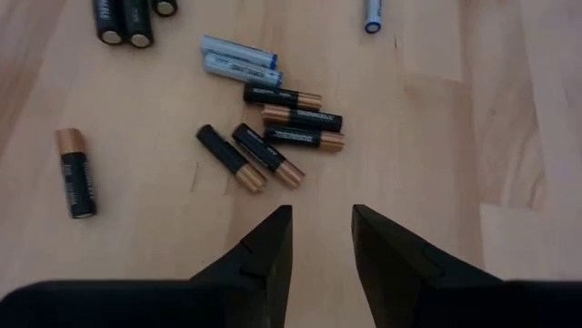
**Which side of the frame must the pale silvery-blue battery near 373,27 be shifted toward so it is in line with the gripper?**
Left.

**To bring the black Duracell battery near 140,39 to the pale silvery-blue battery near 373,27, is the motion to the right or to the left in the image?**
Right.

**For the gripper to reach the pale silvery-blue battery near 373,27, is the correct image-space direction down or up?**
Up.

